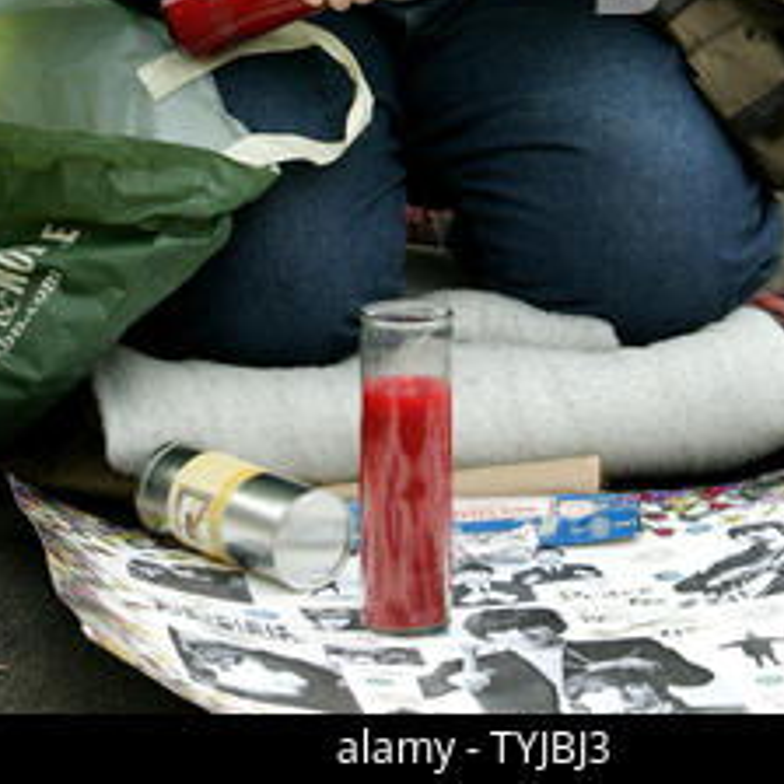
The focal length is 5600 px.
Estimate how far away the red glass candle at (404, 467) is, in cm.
410.0
